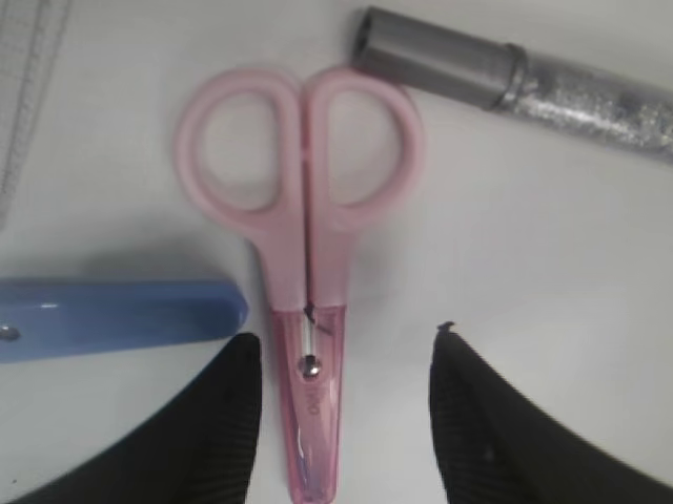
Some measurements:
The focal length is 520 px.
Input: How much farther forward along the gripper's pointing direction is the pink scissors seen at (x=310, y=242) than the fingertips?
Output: Approximately 1.3 cm
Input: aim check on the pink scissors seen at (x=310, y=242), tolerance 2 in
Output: Yes
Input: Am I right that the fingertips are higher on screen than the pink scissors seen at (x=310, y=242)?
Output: No
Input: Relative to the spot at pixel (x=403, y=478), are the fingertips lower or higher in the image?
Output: Higher
